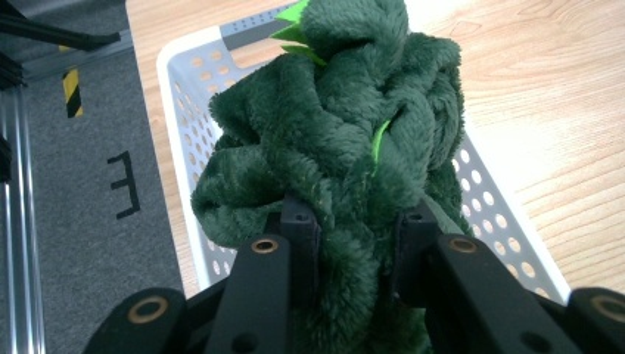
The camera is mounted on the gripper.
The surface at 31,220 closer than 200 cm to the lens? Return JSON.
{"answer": true}
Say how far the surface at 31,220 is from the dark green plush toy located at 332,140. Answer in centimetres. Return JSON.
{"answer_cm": 117.8}
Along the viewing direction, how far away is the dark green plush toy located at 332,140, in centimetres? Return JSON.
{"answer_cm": 7.5}
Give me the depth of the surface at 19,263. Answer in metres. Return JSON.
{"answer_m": 0.879}
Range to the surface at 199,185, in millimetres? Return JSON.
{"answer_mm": 116}
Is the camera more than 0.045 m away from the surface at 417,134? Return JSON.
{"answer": true}
